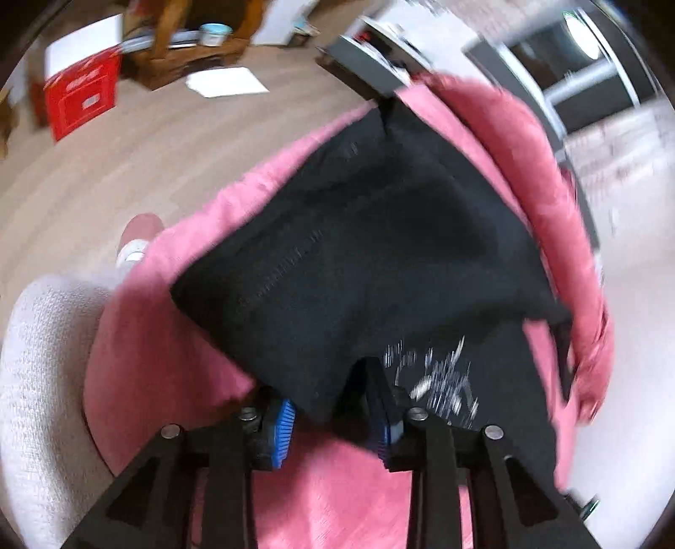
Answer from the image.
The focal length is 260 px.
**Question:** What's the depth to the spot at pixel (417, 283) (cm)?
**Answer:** The spot at pixel (417, 283) sits about 15.2 centimetres away.

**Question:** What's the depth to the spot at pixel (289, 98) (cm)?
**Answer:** The spot at pixel (289, 98) sits about 90.2 centimetres away.

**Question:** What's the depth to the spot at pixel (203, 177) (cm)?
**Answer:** The spot at pixel (203, 177) sits about 61.4 centimetres away.

